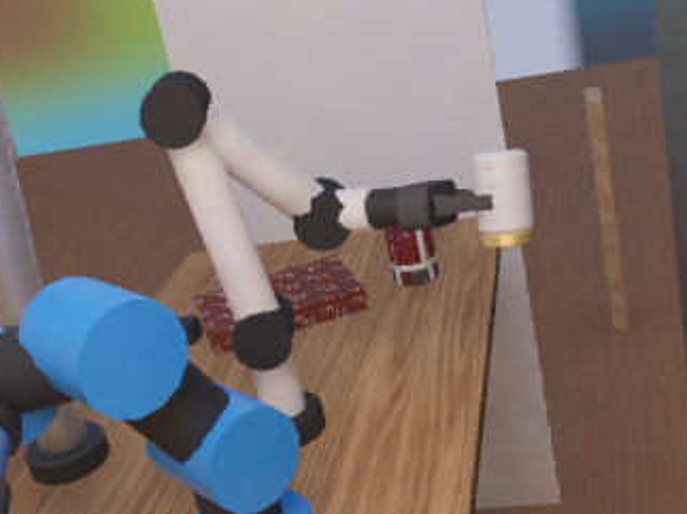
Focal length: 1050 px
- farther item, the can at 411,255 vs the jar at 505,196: the can
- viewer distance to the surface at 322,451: 1.3 metres
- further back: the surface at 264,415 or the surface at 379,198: the surface at 379,198
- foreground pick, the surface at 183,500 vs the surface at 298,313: the surface at 183,500
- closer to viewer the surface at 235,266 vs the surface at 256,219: the surface at 235,266
